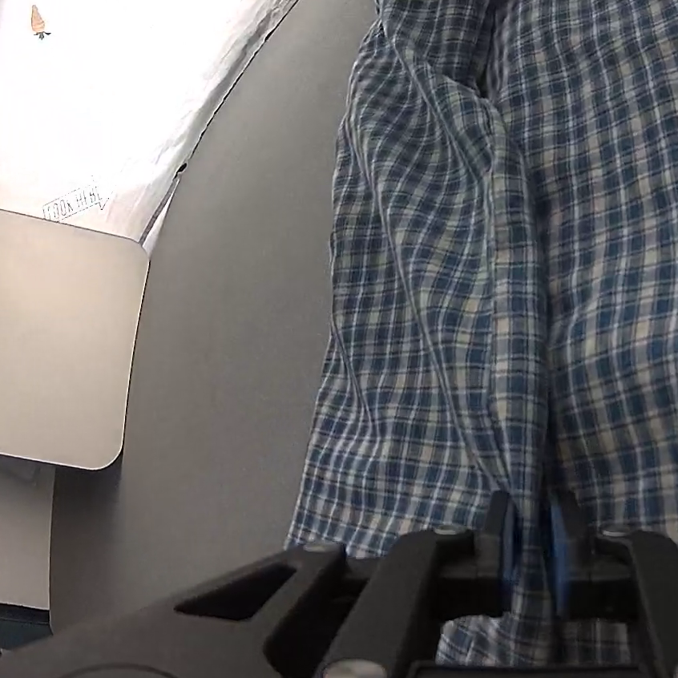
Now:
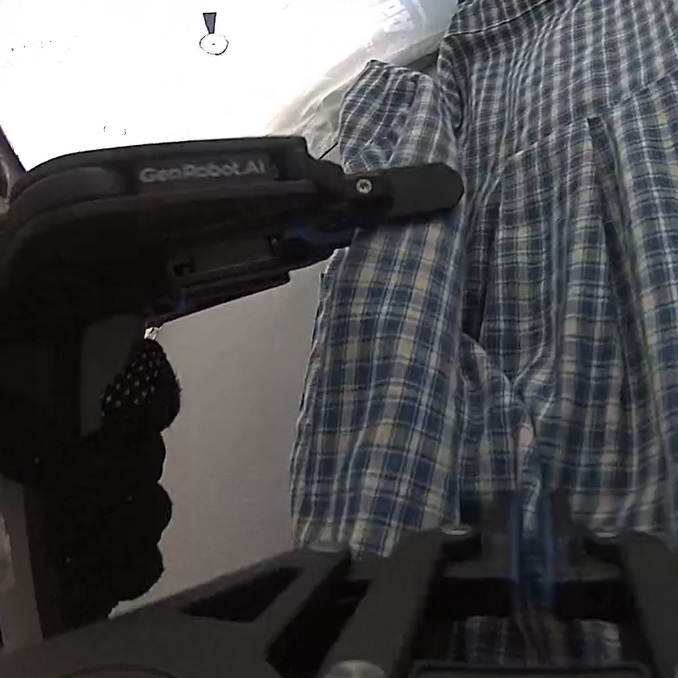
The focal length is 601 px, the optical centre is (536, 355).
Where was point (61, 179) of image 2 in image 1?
moved
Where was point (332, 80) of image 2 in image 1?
out of view
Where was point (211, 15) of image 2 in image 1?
out of view
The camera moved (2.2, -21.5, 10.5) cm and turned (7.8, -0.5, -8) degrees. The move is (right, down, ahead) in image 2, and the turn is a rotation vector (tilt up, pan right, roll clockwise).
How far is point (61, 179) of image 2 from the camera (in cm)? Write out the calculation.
In image 1: it moved, so can't triangulate
Depth ≈ 9.5 cm
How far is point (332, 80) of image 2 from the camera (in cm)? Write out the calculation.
In image 1: out of view, so can't triangulate
Depth ≈ 46.4 cm
